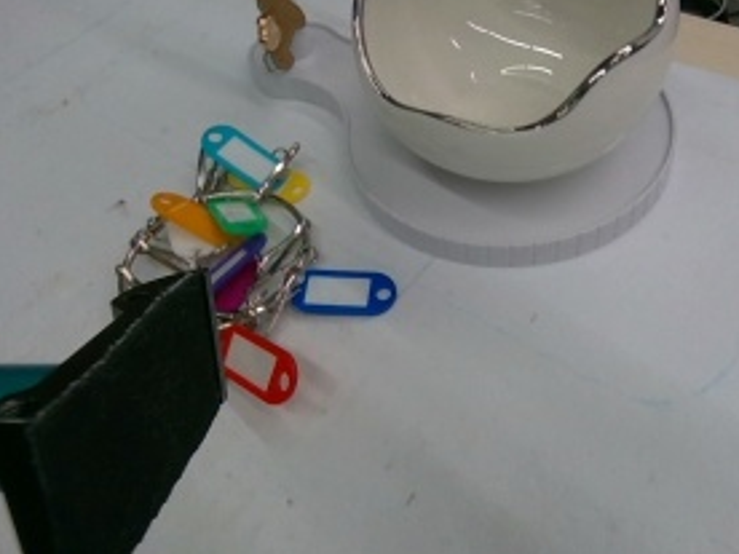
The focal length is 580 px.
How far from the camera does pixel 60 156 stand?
358 mm

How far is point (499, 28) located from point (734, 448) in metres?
0.214

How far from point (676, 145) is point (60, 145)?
345mm

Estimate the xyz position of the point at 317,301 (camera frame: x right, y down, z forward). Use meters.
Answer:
(-0.022, 0.011, 0.260)

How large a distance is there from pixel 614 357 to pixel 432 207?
0.104 m

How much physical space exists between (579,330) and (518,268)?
0.130 feet

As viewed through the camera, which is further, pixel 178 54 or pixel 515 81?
pixel 178 54

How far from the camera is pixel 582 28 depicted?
260 millimetres

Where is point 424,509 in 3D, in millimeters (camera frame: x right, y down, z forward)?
(20, 83, 206)

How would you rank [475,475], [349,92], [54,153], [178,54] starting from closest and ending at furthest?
[475,475], [349,92], [54,153], [178,54]

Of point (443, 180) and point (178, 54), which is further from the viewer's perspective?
point (178, 54)

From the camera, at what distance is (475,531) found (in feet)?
0.652

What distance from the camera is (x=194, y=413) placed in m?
0.084

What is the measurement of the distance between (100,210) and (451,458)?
230 mm

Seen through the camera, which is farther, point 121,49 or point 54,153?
point 121,49

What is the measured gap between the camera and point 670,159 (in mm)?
261

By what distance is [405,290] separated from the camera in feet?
0.852

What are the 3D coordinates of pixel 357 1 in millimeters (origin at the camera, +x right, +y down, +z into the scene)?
(-4, -115, 241)

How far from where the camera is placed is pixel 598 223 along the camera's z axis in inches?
9.63

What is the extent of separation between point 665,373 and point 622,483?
4.7cm

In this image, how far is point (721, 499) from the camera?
18.7 cm

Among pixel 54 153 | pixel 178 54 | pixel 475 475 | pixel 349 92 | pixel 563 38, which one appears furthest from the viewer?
pixel 178 54

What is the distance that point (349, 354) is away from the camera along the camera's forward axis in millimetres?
247
